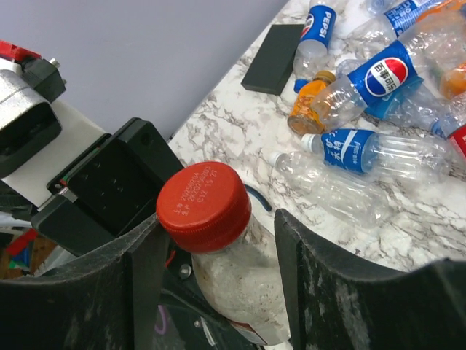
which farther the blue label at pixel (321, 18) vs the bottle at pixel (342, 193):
the blue label
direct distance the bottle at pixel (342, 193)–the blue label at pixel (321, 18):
13.3 inches
